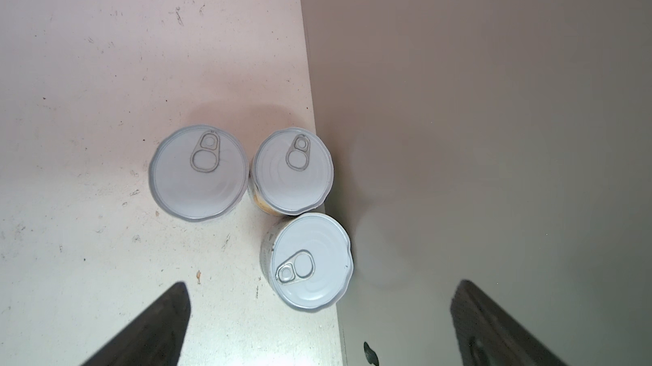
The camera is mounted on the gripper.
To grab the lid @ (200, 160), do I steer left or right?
Left
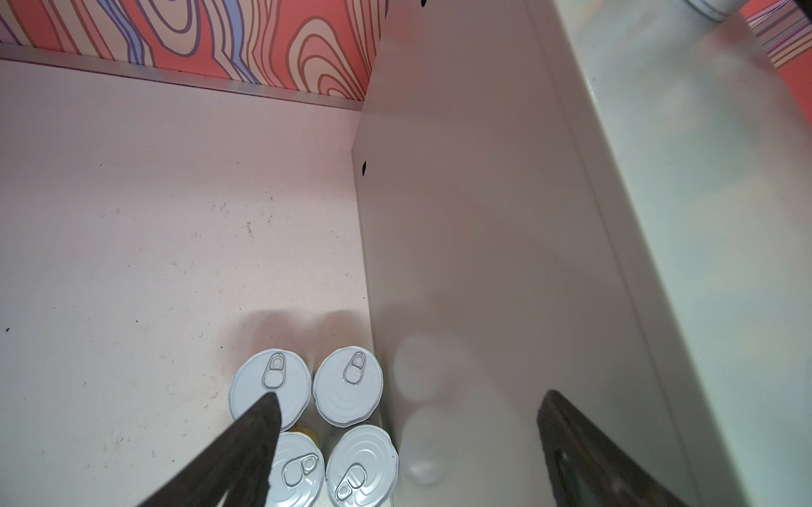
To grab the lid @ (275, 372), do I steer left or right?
Left
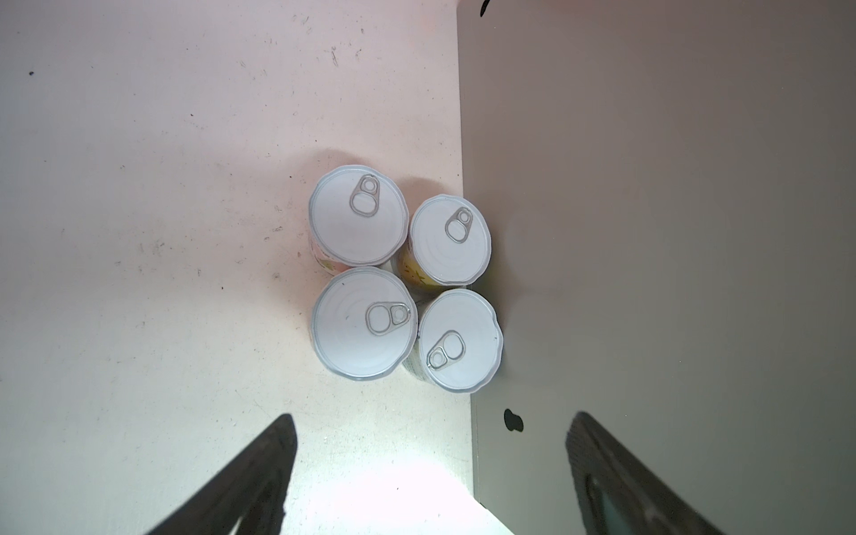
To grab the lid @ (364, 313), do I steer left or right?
Left
